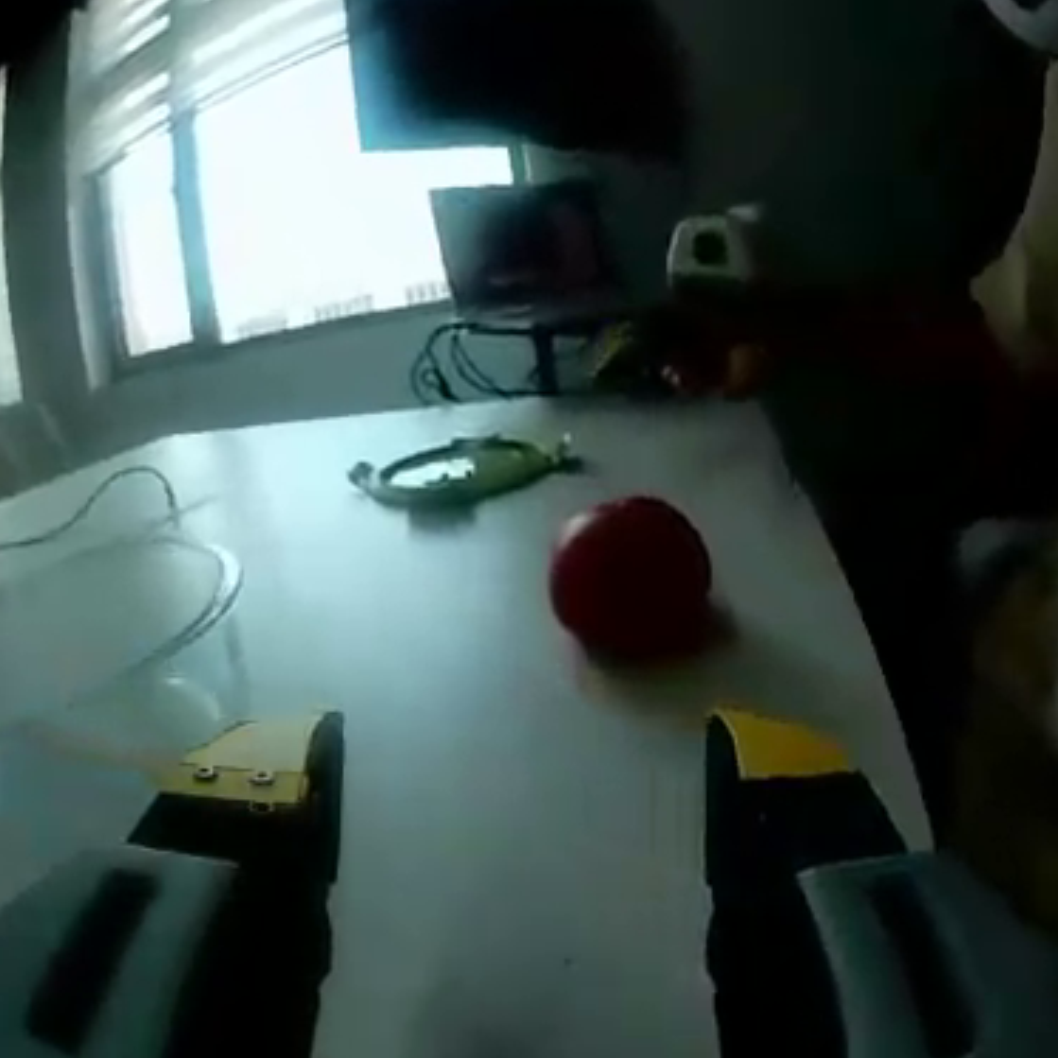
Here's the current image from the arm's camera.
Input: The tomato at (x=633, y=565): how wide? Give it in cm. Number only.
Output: 6.5
